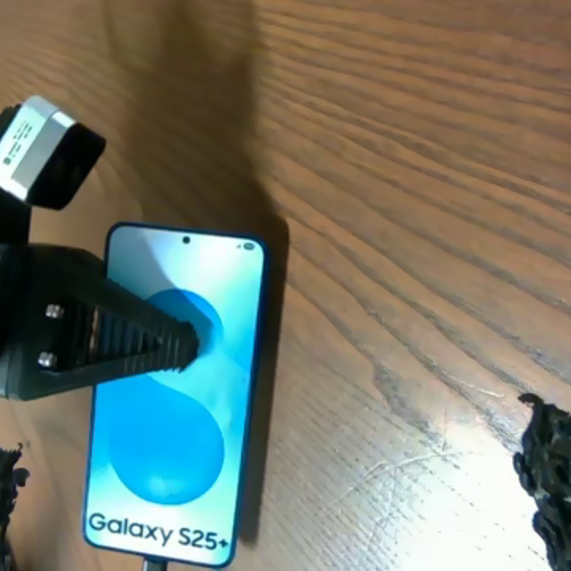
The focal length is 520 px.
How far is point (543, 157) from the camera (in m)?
0.158
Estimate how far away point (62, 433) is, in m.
0.410
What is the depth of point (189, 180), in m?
0.292
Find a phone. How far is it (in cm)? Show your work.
Pixel: (172, 414)
Edges: (95, 388), (252, 402)
Size in the image = √((252 - 95)² + (402 - 388)²) = 158 px
Physical size ≈ 7.5 cm
Depth = focal length · physical size / size in the image = 520 · 7.5 / 158 = 24.7 cm
